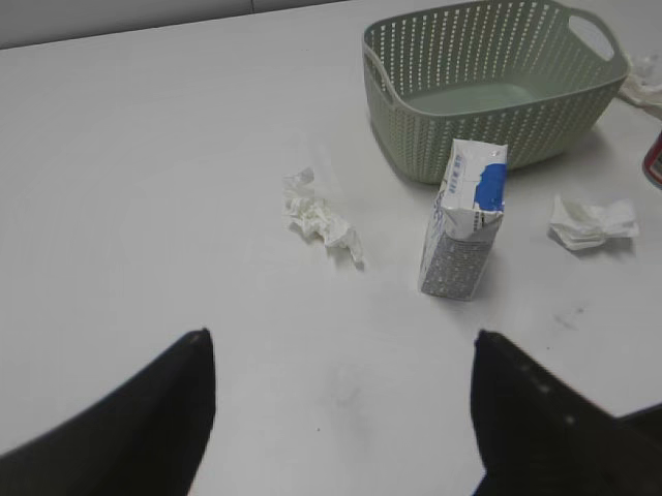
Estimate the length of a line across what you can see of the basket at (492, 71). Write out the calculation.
Real span ≈ 22.0 cm
Edges: (369, 108), (625, 59)
Span in the image = √((625 - 369)² + (108 - 59)²) = 261 px
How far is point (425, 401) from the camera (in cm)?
34.3
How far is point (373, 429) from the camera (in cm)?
33.2
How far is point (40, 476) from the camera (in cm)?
6.4
